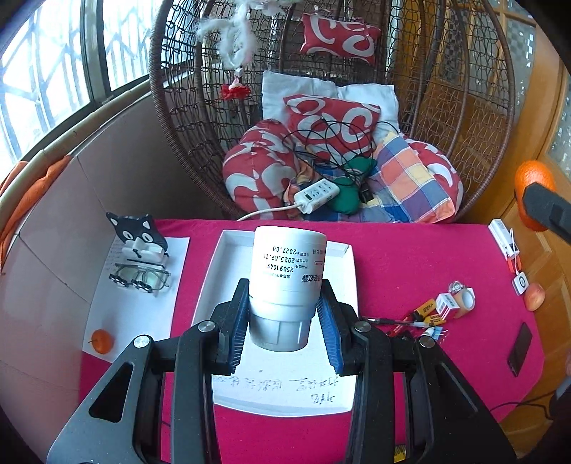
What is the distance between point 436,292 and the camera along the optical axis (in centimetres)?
38.3

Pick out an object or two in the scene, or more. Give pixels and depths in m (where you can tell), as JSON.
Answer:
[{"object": "small orange", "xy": [102, 341]}, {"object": "white bottle", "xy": [287, 271], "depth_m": 0.093}, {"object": "desk", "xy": [410, 256], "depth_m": 0.441}, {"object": "white tray", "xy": [221, 264], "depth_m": 0.400}, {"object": "wicker hanging chair", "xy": [446, 106], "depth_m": 0.548}, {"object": "cat-shaped stand", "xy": [137, 228], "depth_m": 0.336}]

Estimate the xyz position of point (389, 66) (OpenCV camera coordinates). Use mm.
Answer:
(509, -796, 727)

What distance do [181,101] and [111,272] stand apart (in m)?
0.403

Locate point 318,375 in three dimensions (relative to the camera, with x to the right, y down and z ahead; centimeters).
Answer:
(5.6, 22.3, 29.1)

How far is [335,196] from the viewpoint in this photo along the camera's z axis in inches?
21.59

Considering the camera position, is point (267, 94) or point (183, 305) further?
point (267, 94)

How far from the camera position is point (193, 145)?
0.453 metres

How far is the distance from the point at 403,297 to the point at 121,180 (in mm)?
680

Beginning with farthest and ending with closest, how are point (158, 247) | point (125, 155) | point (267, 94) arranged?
point (267, 94)
point (125, 155)
point (158, 247)

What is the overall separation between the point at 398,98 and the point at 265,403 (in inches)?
43.02

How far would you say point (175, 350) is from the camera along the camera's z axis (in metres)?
0.067

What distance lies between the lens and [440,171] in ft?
1.597

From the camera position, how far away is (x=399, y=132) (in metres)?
0.728

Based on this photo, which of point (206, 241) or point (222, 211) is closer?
point (206, 241)

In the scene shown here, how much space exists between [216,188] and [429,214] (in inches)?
21.84

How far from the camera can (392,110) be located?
2.328 ft

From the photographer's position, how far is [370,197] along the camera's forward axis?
61.7cm
